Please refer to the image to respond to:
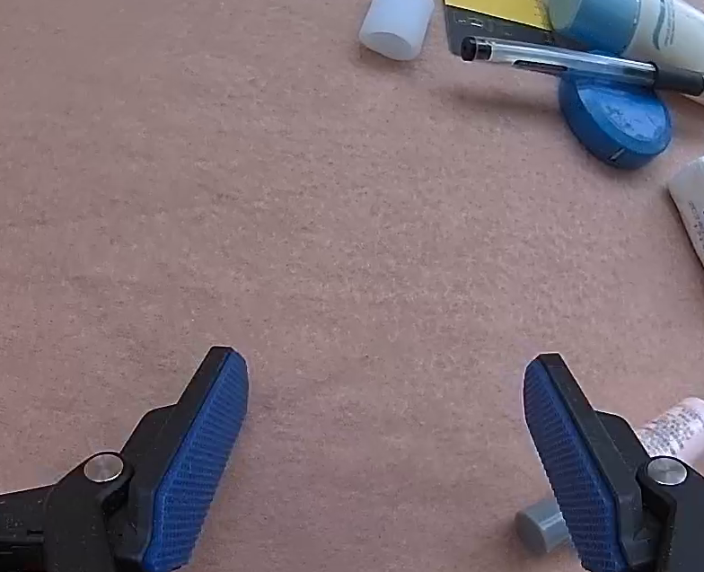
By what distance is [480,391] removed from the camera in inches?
5.97

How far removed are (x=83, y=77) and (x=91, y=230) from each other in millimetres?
52

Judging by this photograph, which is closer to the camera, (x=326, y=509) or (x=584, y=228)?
(x=326, y=509)

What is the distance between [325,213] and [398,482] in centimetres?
7.7

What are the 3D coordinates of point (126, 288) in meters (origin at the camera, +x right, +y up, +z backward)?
(-0.059, -0.002, -0.136)

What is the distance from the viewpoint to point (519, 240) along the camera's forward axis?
16.9cm

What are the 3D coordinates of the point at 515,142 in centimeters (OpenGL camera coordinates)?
(5.7, 4.9, -18.1)

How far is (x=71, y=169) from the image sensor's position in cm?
14.0

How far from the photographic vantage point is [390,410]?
5.67 inches

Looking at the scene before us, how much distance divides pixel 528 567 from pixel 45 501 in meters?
0.13

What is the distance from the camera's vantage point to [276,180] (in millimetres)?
155

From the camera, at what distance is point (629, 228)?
182 millimetres

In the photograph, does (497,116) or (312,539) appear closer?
(312,539)

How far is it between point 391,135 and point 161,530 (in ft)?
0.44

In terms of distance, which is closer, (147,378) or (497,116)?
(147,378)

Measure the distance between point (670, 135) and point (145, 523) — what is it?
215mm

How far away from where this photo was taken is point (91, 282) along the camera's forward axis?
134mm

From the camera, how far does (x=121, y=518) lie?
0.242ft

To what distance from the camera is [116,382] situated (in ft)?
0.42

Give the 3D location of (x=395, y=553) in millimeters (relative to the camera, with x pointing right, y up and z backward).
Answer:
(10, -71, -133)

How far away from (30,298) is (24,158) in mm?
42
